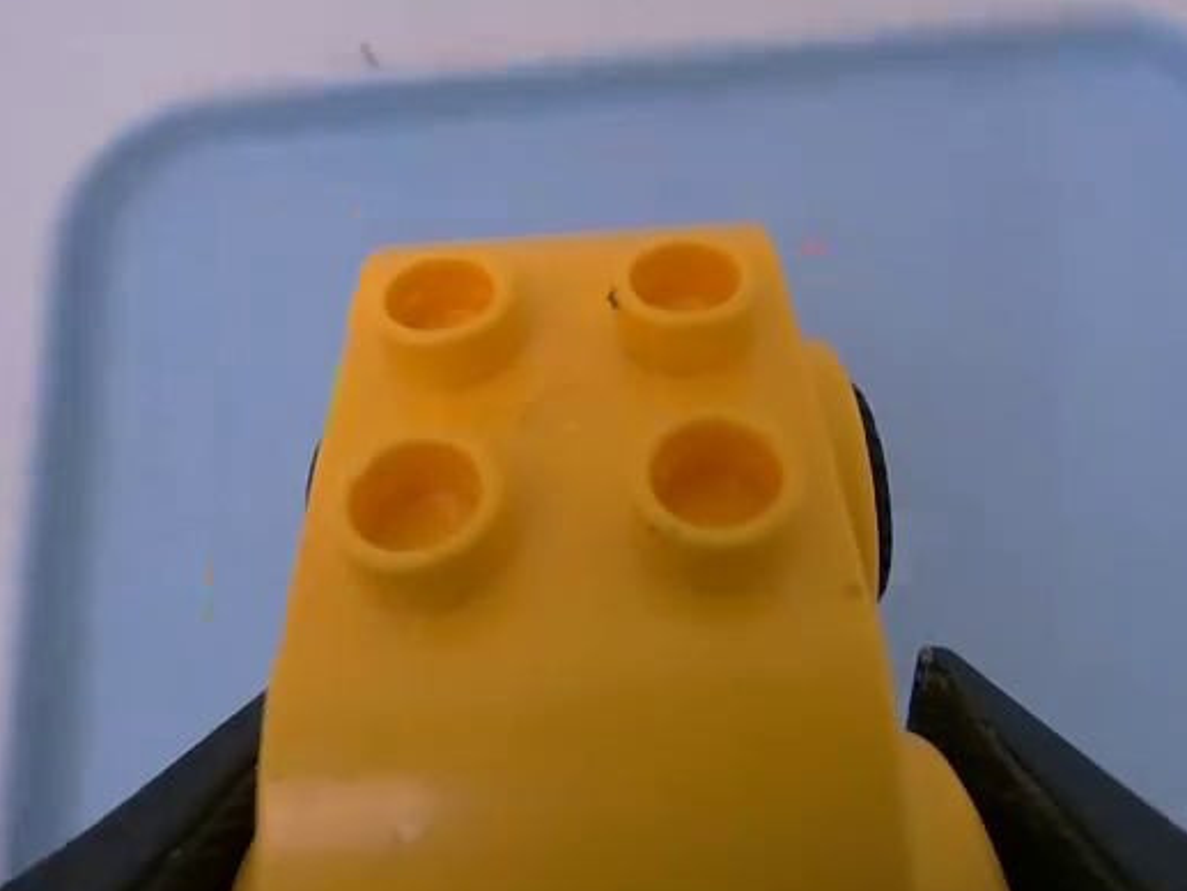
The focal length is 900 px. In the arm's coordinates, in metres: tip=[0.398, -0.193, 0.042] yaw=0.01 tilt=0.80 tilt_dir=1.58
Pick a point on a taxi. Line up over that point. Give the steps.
Taxi: pixel (572, 713)
Spot straight below the gripper: (627, 705)
Gap right in the image ≈ -0.003 m
Gap up in the image ≈ -0.001 m
Image right, in the arm's axes = (cos(yaw), sin(yaw)) = (cos(0.01), sin(0.01)) = (1.000, 0.010)
Image up, in the arm's axes = (-sin(yaw), cos(yaw)) = (-0.010, 1.000)
Move = gap right · image right + gap up · image up = -0.003 · (1.000, 0.010) + (-0.001) · (-0.010, 1.000) = (-0.003, -0.001) m
Target = tip + move = (0.398, -0.193) + (-0.003, -0.001) = (0.395, -0.194) m
Distance to move = √((-0.003)² + (-0.001)²) = 0.003 m
Lined up to begin with (within 0.02 m)? 0.003 < 0.02, so yes
